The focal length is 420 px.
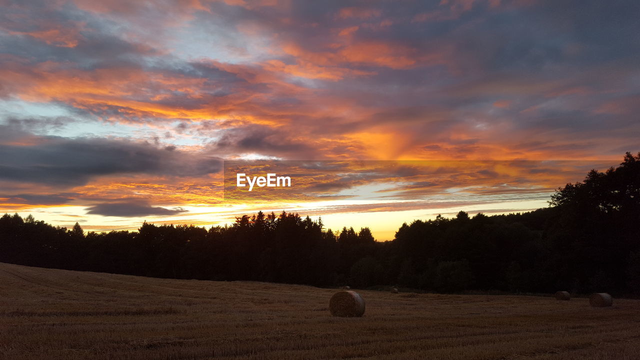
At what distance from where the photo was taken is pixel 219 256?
7400cm

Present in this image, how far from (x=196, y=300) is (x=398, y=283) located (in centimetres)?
4998

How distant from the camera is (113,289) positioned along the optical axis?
1140 inches

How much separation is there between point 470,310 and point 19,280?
109 feet

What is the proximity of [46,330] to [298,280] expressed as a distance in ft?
174

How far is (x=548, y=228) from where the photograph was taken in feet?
161

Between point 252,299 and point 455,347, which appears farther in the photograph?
point 252,299

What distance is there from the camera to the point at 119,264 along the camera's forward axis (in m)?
77.4

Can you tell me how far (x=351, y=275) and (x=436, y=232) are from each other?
2069cm

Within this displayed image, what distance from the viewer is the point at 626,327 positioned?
1452 centimetres

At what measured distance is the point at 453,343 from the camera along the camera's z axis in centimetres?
1085

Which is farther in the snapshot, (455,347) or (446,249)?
(446,249)

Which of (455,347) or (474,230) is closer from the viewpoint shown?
(455,347)

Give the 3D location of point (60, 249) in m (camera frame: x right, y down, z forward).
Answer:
(-48.81, 13.11, 79.00)

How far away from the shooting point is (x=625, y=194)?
3756 cm

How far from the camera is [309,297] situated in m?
28.6

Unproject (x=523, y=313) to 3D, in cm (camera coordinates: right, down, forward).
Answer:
(960, 628, 1980)

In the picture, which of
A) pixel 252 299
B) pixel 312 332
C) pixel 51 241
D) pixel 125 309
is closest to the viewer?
pixel 312 332

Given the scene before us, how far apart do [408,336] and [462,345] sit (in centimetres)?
158

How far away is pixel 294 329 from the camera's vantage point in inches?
507

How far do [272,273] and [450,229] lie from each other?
27683mm

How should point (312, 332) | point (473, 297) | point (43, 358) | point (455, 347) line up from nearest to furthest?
point (43, 358) < point (455, 347) < point (312, 332) < point (473, 297)

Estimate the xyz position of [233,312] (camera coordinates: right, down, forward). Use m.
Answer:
(-3.71, 5.66, 18.00)
